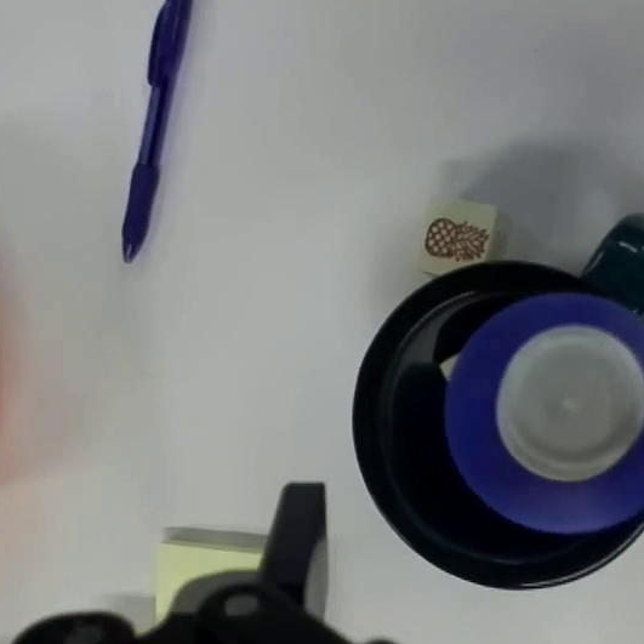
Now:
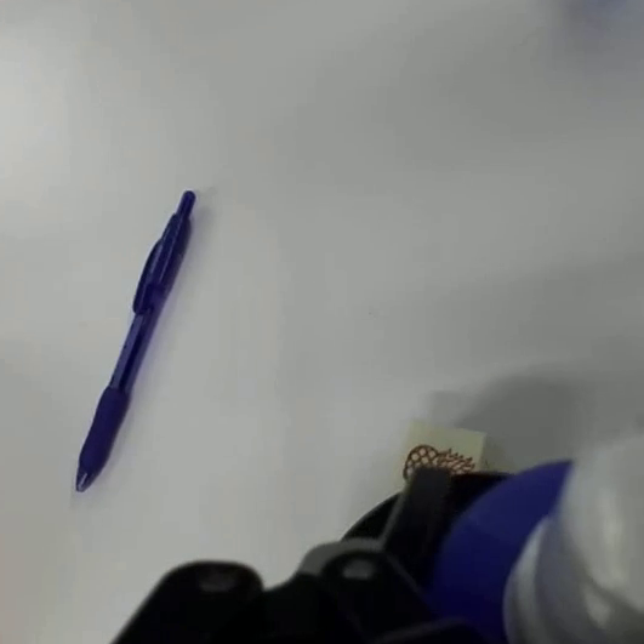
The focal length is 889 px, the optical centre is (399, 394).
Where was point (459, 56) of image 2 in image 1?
out of view
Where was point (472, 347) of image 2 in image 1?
[480, 116]
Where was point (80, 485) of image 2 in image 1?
[127, 257]
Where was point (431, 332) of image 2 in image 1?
[440, 102]
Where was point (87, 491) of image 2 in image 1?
[134, 263]
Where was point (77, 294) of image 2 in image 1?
[88, 65]
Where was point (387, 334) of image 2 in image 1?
[399, 103]
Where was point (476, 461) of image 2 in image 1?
[489, 232]
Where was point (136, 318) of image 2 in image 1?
[153, 91]
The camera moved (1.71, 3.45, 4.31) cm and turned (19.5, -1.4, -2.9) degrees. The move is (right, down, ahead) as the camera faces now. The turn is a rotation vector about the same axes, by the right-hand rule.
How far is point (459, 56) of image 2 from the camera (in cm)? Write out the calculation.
Same point in image 1: out of view, so can't triangulate
Depth ≈ 38.9 cm
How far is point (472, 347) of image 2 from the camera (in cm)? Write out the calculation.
Same point in image 1: (480, 116)
Lens distortion: small
Corrected for the turn = (480, 116) rotated by (-19.5, 1.4, 2.9) degrees = (504, 431)
Parallax in y = 431 − 347 = 84 px
Pixels from centre = 431 − 394 = 37 px
Depth = (focal length × move down − pixels from centre × move ahead) ÷ parallax = (889 × 3.45 − 37 × 4.31) ÷ 84 = (3067.05 − 159.47) ÷ 84 = 2907.58 ÷ 84 = 34.6 cm
